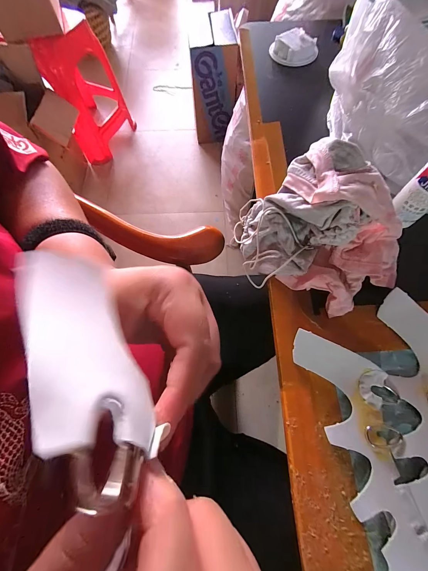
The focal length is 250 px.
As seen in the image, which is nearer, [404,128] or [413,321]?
[413,321]

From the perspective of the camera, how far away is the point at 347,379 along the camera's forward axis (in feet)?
0.790

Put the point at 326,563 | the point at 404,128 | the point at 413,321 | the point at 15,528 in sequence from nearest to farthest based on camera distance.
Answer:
the point at 15,528 → the point at 326,563 → the point at 413,321 → the point at 404,128

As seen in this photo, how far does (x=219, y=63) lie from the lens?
1051mm

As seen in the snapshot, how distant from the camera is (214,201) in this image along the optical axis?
121.0cm

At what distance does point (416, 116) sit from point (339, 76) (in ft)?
0.413

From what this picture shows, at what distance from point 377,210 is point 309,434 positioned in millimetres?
224

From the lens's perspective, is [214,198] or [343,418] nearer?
[343,418]

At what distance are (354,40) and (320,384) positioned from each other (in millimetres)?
437

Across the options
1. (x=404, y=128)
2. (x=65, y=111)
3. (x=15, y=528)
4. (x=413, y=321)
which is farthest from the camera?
(x=65, y=111)

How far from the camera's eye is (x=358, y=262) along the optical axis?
0.270 m

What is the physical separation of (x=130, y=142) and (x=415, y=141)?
4.908ft

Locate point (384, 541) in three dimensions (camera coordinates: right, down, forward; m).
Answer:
(0.136, 0.204, 0.196)

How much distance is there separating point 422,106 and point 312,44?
0.902 feet

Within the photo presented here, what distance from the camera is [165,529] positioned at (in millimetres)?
79

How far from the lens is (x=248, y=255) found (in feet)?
1.033

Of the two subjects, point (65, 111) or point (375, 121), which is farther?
point (65, 111)

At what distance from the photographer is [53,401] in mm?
77

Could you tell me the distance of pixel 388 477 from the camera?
8.20 inches

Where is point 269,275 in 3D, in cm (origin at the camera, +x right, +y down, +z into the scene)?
(6.5, -1.2, 28.7)

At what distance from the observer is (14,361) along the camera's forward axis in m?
0.143

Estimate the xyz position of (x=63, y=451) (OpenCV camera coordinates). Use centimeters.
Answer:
(-4.3, 4.7, 7.1)

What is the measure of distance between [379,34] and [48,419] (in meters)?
0.518
